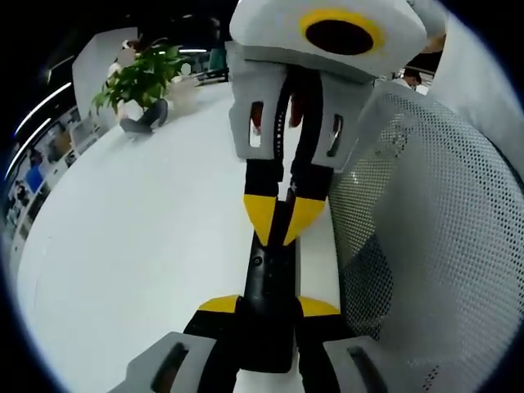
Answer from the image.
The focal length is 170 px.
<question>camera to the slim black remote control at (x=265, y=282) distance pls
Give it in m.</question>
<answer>Roughly 0.131 m from the viewpoint.</answer>
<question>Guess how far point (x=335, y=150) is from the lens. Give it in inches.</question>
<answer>That's 4.1 in.</answer>
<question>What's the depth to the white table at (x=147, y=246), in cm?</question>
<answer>I'd estimate 16.1 cm.</answer>
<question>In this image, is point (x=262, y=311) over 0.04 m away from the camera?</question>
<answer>yes</answer>
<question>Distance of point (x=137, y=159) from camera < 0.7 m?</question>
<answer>yes</answer>
